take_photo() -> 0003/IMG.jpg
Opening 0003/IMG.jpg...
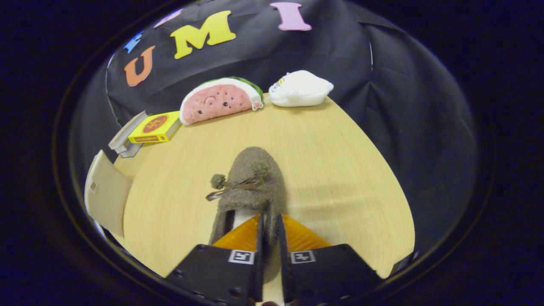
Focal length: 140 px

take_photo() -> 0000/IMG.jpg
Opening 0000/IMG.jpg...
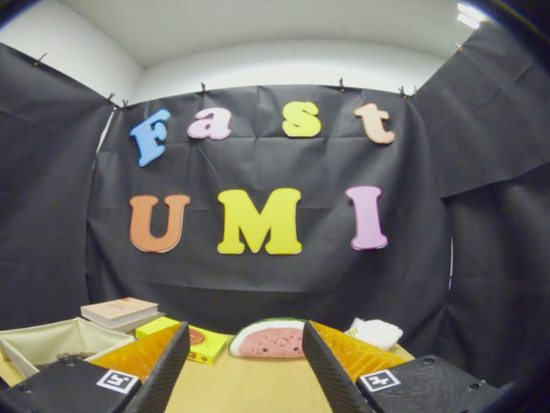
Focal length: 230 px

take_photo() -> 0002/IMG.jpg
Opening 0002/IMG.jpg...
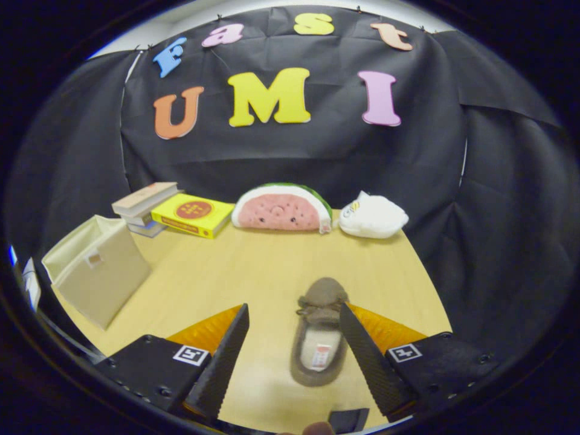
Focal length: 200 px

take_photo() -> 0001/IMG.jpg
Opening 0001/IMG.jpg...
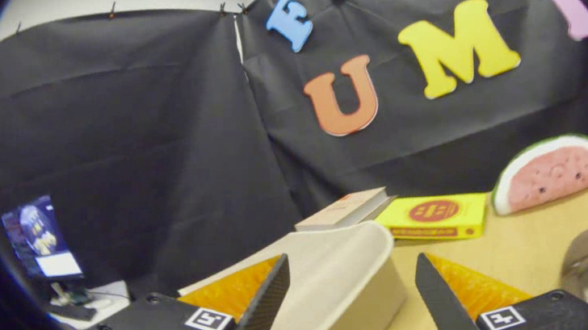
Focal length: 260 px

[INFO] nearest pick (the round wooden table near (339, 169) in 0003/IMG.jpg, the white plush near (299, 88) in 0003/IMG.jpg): the round wooden table
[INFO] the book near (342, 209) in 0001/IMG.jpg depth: 71.6 centimeters
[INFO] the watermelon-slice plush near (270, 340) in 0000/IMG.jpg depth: 56.5 centimeters
